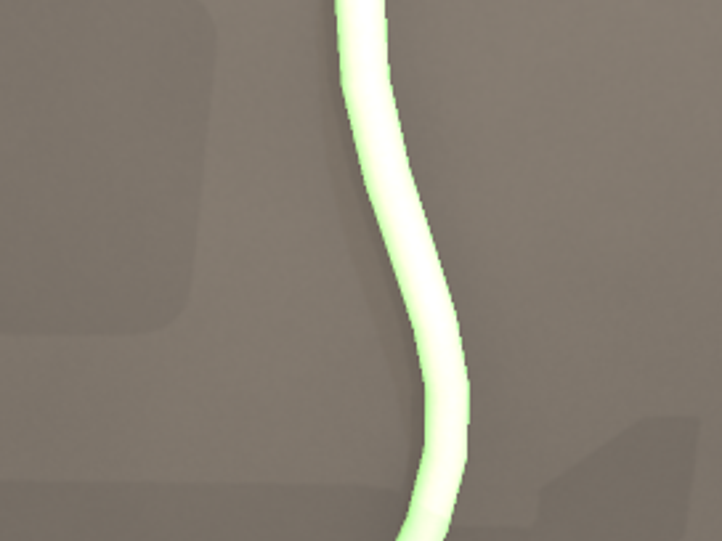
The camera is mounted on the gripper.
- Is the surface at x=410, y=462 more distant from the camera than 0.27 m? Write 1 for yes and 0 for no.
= 0
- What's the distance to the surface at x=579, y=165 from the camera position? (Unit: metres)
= 0.109
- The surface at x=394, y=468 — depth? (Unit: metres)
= 0.122
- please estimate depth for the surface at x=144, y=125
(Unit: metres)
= 0.105
